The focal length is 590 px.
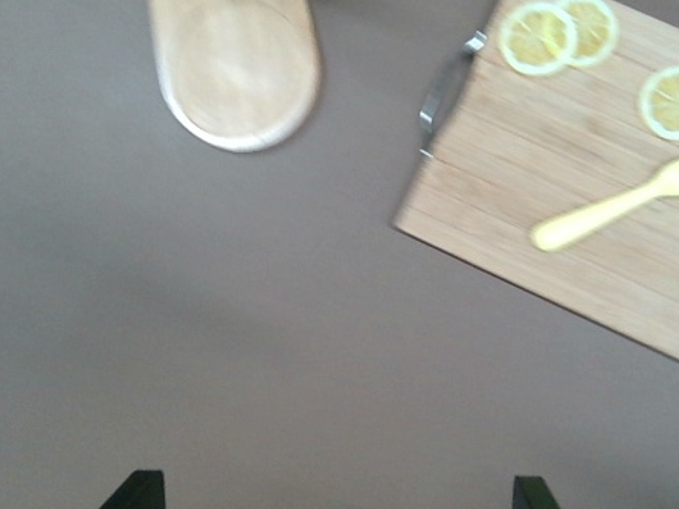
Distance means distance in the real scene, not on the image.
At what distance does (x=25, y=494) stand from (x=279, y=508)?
240 millimetres

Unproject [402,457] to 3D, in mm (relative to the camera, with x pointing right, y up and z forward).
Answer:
(54, -176, 500)

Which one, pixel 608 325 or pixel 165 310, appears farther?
pixel 165 310

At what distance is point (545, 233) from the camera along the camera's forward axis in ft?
1.542

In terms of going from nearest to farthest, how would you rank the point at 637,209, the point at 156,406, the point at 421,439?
the point at 637,209 < the point at 421,439 < the point at 156,406

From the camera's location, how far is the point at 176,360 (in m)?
0.532

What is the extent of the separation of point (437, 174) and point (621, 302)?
0.602 feet

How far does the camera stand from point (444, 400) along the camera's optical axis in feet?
1.628

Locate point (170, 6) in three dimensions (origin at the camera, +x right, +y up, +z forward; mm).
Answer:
(-147, 216, 535)

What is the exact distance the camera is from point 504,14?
48.4 centimetres

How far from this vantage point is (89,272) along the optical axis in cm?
54.6

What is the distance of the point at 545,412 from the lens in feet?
1.584

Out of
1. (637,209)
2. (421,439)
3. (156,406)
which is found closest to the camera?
(637,209)

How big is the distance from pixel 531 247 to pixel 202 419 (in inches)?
12.69

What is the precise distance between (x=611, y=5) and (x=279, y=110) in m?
0.284

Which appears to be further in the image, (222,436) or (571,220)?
(222,436)

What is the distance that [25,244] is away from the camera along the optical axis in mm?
556

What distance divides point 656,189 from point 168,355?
43.6 cm

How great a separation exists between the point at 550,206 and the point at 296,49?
9.90 inches

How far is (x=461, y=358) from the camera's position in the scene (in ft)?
1.623

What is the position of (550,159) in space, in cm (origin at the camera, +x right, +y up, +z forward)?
(17.2, 7.8, 47.6)

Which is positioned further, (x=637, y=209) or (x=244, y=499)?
(x=244, y=499)

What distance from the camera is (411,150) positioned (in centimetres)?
50.7
